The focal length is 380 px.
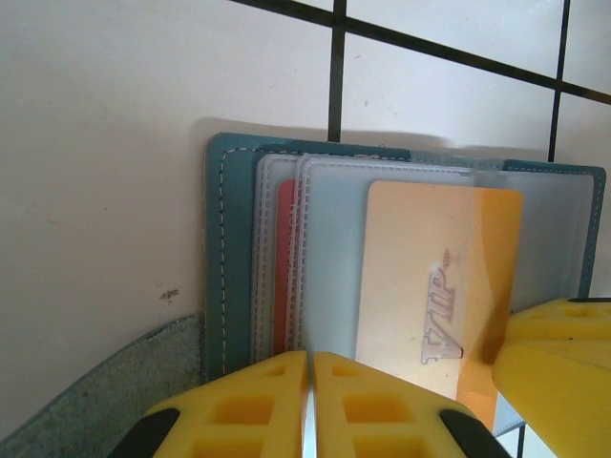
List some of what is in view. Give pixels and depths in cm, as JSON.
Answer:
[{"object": "teal card holder", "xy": [229, 258], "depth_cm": 8.6}, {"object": "yellow credit card", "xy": [430, 277], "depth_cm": 10.4}, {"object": "red credit card", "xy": [284, 277], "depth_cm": 8.9}]

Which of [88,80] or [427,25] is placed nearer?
[88,80]

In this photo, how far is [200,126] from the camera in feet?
0.277

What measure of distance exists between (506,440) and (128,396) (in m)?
0.151

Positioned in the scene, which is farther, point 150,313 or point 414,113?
point 414,113

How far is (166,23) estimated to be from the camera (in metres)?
0.079

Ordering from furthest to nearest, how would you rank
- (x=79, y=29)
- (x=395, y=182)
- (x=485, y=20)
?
(x=485, y=20) > (x=395, y=182) > (x=79, y=29)

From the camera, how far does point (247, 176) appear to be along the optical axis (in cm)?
8.6

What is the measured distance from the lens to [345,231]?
93 millimetres

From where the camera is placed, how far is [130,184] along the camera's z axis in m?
0.079

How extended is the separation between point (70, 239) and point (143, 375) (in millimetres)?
31

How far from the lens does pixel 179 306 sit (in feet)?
0.285

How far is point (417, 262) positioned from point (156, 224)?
67 millimetres

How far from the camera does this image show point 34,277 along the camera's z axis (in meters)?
0.073

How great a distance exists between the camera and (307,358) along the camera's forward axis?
0.298 ft

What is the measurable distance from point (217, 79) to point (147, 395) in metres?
0.069

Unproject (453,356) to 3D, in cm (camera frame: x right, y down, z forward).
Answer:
(4.4, 3.7, 11.1)

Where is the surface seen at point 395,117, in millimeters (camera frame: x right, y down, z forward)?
(27, -33, 109)
